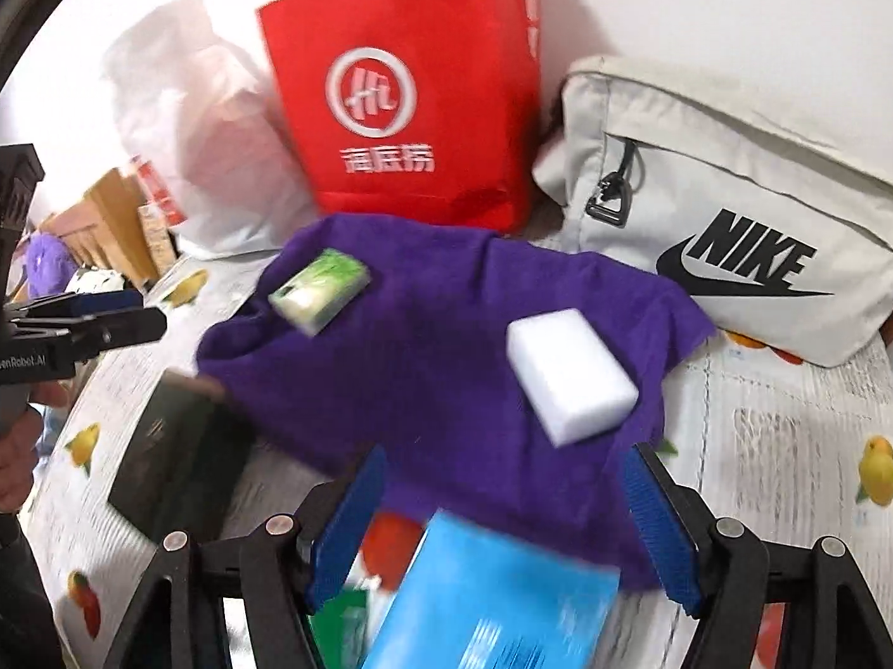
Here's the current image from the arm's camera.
**For the red bag located at (407,61) to end up at the white sponge block located at (579,393), does it shift right or left?**
right

**Down or up: in the picture, where is the red bag located at (407,61) compared with the white sponge block located at (579,393)?**
up

**Is the white sponge block located at (579,393) too wide for a parallel gripper with a 1in stroke? (yes/no)**
yes

